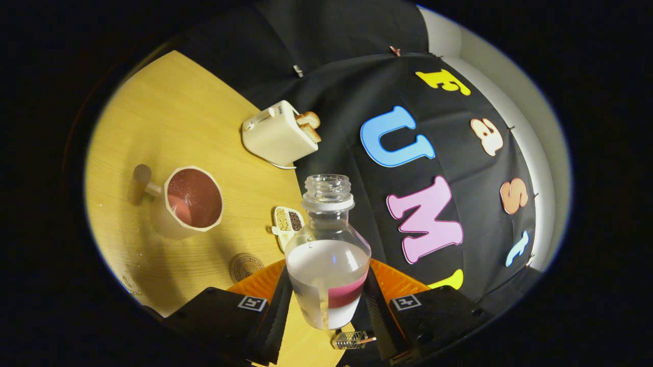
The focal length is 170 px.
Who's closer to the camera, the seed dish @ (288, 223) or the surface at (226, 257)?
the surface at (226, 257)
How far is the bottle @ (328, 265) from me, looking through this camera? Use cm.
roughly 9.3 cm
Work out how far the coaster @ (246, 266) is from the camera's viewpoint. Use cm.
roughly 24.2 cm
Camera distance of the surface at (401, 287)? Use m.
roughly 0.083 m
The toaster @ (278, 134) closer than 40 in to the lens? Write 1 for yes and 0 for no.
1
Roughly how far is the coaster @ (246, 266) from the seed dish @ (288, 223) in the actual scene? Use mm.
roughly 189 mm
